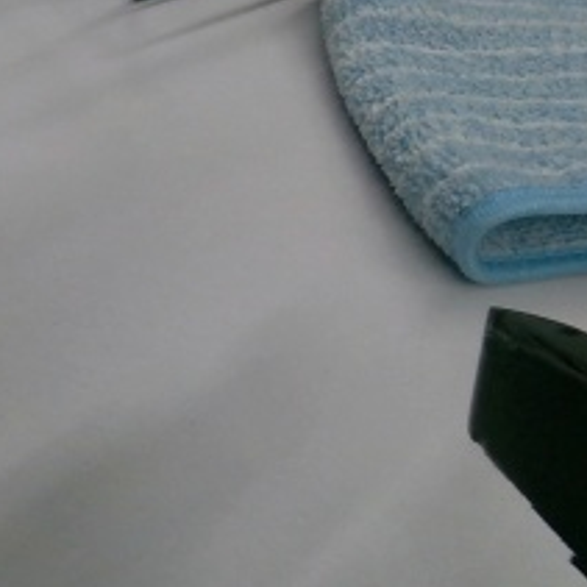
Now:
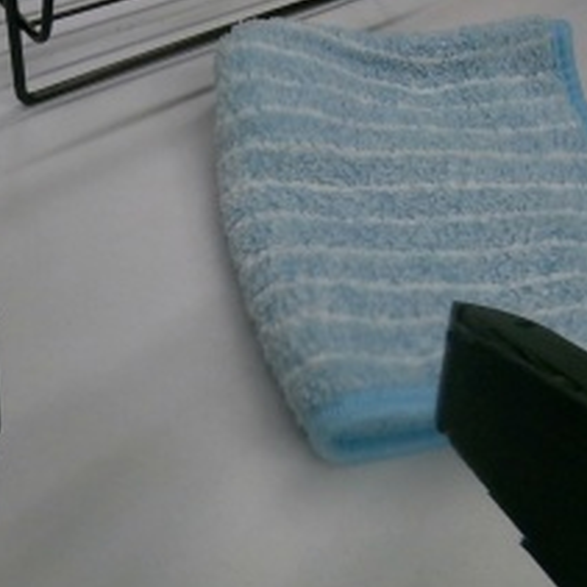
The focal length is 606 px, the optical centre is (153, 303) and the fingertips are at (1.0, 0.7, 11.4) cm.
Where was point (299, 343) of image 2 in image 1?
[440, 160]
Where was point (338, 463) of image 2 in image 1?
[492, 283]
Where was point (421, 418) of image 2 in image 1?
[573, 212]
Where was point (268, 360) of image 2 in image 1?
[401, 193]
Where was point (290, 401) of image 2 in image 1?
[430, 225]
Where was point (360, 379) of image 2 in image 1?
[508, 181]
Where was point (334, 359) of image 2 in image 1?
[478, 167]
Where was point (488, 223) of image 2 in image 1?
out of view
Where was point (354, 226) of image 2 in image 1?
[470, 81]
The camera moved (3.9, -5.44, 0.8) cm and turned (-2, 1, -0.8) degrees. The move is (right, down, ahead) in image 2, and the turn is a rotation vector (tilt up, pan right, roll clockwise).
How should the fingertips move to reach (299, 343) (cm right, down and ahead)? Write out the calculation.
Same point in image 1: (440, 160)
Lens distortion: small
With the camera's turn undone = (440, 160) rotated by (2, -1, 0.8) degrees = (432, 143)
Parallax in y = 143 - 343 = -200 px
Pixels from centre = 143 - 303 = -160 px
Depth = (focal length × move down - pixels from centre × move ahead) / parallax = (606 × (-5.44) - (-160) × 0.8) / (-200) = (-3296.64 - (-128)) / (-200) = -3168.64 / (-200) = 15.8 cm
Right of the camera = (x - centre x) × depth / focal length = (299 - 153) × 15.8 / 606 = 3.8 cm
Down from the camera = (y - centre y) × depth / focal length = (343 - 303) × 15.8 / 606 = 1.0 cm
From the fingertips = (right, down, depth) - fingertips = (3.8, 1.0, 15.8) - (1.0, 0.7, 11.4) = (2.8, 0.3, 4.4) cm
Would the fingertips close on that exact spot? no
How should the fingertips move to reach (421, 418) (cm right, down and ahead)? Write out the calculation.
Same point in image 1: (573, 212)
Lens distortion: small
With the camera's turn undone = (573, 212) rotated by (2, -1, 0.8) degrees = (561, 197)
Parallax in y = 197 - 418 = -221 px
Pixels from centre = 197 - 303 = -106 px
Depth = (focal length × move down - pixels from centre × move ahead) / parallax = (606 × (-5.44) - (-106) × 0.8) / (-221) = (-3296.64 - (-84.8)) / (-221) = -3211.84 / (-221) = 14.5 cm
Right of the camera = (x - centre x) × depth / focal length = (421 - 153) × 14.5 / 606 = 6.4 cm
Down from the camera = (y - centre y) × depth / focal length = (418 - 303) × 14.5 / 606 = 2.8 cm
From the fingertips = (right, down, depth) - fingertips = (6.4, 2.8, 14.5) - (1.0, 0.7, 11.4) = (5.4, 2.1, 3.1) cm
Would the fingertips close on that exact spot? no
